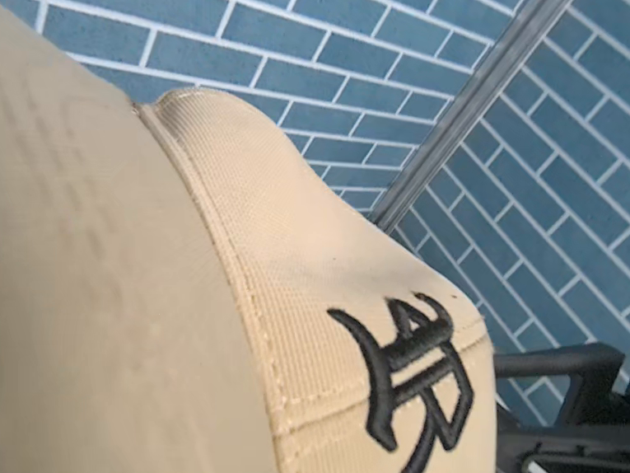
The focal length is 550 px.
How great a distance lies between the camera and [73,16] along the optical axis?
1.365ft

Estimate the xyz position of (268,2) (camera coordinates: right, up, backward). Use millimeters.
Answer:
(-46, 199, -504)

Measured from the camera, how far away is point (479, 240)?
79.3 centimetres

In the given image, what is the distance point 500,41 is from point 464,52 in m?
0.06

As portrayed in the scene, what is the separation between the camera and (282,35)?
1.773 feet

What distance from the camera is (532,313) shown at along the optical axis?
2.457 ft

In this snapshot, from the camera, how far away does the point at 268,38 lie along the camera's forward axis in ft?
1.75

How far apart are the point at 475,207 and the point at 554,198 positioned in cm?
10.7

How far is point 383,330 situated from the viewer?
130mm

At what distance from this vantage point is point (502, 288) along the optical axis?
30.50 inches

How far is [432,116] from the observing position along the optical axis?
78.3cm

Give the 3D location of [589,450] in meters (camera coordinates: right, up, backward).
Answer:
(0.106, -0.078, -0.224)

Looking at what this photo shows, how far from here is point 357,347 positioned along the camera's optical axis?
119 mm

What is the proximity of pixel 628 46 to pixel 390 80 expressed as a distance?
0.27 metres

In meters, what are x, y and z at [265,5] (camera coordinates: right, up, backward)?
(-0.048, 0.197, -0.505)
